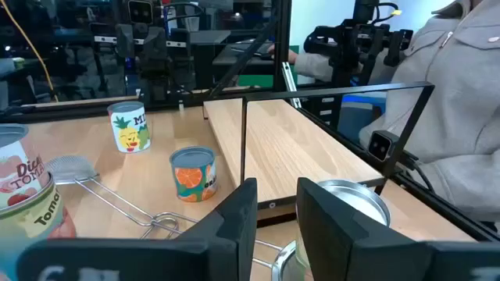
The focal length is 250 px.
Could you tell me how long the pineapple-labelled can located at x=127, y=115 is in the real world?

0.100 m.

